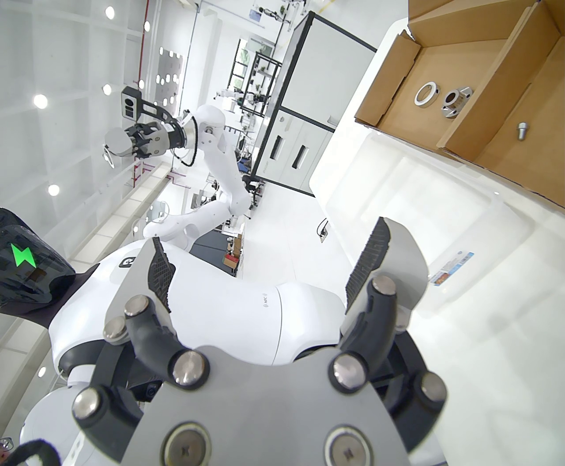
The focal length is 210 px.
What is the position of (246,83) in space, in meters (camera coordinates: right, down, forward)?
(-0.611, -3.740, 5.534)

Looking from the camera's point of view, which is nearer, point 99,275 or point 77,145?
point 99,275

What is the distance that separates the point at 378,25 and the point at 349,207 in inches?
96.10

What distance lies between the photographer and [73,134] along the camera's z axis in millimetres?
4448

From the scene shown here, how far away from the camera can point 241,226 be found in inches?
229.27

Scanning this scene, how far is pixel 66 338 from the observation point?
0.339 m

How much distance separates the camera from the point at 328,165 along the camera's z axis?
798 millimetres

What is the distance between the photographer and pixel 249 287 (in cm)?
52.3

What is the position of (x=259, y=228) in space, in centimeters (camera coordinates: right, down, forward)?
(-24.4, 8.7, 459.4)

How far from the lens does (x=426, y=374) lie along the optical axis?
6.2 cm

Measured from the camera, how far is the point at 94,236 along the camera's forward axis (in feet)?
18.956

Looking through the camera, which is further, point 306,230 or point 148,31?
point 148,31

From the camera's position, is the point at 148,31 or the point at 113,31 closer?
the point at 113,31

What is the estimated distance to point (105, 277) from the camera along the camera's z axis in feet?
1.319

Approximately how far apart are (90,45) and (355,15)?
5256mm

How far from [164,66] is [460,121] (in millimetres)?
7726

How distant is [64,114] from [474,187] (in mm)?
6268
